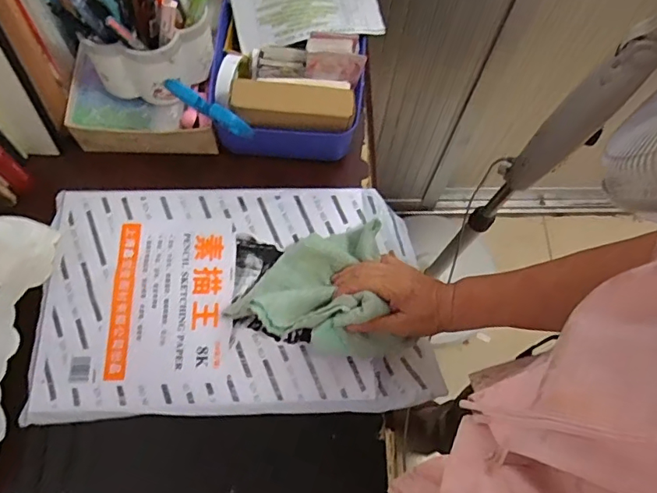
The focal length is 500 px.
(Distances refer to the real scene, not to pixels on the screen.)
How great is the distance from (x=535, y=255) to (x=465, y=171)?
455 mm

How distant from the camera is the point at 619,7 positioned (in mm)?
837

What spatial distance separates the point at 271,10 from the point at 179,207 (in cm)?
28.0

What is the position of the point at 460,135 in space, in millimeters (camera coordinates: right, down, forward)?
(316, -265, 1198)

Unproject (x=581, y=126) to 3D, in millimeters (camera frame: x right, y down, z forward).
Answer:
(334, -158, 663)

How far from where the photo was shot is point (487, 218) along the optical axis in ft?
3.174

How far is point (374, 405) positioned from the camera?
21.88 inches

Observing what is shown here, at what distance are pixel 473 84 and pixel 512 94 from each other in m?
0.093

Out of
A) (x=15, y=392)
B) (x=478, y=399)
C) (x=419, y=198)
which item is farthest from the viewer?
(x=419, y=198)

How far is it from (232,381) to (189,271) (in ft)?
0.461

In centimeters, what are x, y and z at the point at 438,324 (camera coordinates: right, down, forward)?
(11.5, 8.1, 52.5)

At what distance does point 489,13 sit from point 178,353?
73.3 centimetres

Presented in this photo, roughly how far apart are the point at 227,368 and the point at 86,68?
407 mm

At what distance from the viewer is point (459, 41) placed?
930mm

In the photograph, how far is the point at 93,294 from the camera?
0.581 meters

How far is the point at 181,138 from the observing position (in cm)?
63.2

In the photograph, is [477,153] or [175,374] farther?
[477,153]

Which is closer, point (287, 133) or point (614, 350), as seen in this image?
point (614, 350)

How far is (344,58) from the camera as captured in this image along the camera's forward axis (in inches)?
23.36

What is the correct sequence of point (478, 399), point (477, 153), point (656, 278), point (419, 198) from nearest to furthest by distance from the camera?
point (656, 278), point (478, 399), point (477, 153), point (419, 198)

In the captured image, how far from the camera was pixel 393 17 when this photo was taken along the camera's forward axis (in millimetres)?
868

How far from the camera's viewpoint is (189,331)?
22.57 inches
